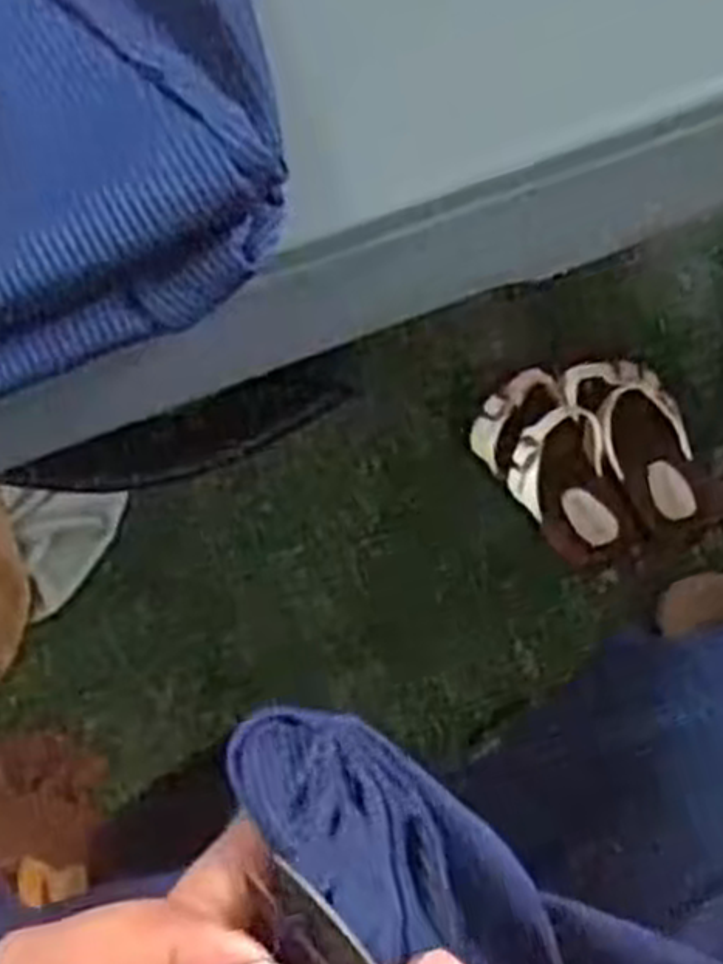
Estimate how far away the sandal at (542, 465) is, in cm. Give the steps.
Opposite edges: (495, 390), (627, 544)
Physical span ≈ 18.2 cm
Apparent span = √((627 − 495)² + (544 − 390)²) = 203 px
Focal length ≈ 1210 px
Depth = focal length × physical span ÷ apparent span = 1210 × 18.2 ÷ 203 = 108.5 cm
